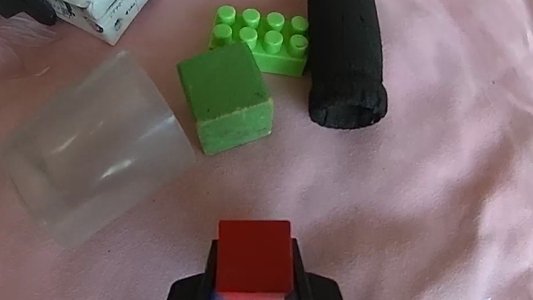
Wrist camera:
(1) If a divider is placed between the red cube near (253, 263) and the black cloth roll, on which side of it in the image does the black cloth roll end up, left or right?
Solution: right
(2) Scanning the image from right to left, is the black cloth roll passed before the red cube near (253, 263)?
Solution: yes
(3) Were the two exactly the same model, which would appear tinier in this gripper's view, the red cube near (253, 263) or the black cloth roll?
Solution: the black cloth roll
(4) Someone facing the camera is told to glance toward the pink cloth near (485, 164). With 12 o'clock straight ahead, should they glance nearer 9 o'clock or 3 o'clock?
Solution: 9 o'clock
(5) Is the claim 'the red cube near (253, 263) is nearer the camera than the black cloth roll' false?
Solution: no
